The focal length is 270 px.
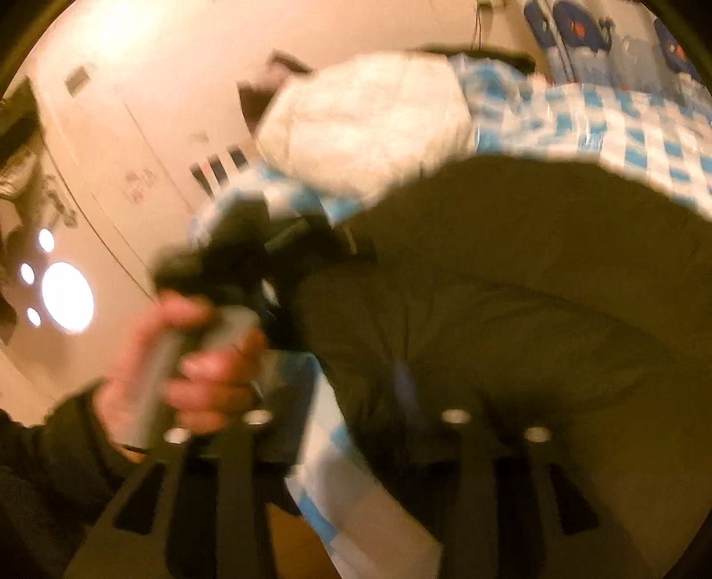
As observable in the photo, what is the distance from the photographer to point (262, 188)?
0.497 metres

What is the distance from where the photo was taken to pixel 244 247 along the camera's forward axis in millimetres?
145

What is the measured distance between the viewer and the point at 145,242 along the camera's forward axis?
0.636 metres

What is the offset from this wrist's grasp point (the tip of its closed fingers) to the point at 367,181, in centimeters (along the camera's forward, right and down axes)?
(26.8, 1.5, -21.8)

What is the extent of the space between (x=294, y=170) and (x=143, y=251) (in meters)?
0.577

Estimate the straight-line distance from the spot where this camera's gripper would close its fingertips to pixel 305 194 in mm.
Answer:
427

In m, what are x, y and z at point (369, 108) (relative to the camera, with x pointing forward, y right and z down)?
(0.393, 0.022, -0.330)

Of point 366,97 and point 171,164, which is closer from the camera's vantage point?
point 366,97

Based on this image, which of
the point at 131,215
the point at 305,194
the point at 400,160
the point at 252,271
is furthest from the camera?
the point at 131,215

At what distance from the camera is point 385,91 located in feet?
1.283

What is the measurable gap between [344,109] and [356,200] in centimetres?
17.4

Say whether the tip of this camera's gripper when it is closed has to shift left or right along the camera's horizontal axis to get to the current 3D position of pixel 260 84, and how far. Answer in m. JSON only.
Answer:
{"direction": "left", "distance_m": 0.252}

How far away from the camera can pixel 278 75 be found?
0.527m

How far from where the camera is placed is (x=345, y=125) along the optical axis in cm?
39.9

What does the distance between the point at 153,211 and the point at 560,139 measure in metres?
1.061

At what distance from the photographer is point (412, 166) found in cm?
38.4

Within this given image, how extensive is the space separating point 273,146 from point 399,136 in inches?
9.45

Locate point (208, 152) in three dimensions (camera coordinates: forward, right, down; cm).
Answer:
(63.6, -43.6, -42.6)

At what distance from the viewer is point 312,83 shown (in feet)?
1.315

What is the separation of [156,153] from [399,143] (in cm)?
68.9

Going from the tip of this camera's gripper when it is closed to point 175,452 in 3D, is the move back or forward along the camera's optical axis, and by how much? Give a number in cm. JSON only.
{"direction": "back", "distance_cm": 7.0}

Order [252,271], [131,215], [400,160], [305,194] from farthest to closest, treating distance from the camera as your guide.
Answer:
[131,215] > [305,194] > [400,160] > [252,271]

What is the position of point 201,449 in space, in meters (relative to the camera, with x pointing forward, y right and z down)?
(0.067, -0.049, 0.047)

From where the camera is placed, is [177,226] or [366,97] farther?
[177,226]

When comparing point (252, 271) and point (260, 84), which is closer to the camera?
point (252, 271)

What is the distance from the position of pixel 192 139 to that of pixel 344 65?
0.490 metres

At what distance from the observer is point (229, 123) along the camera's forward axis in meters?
0.625
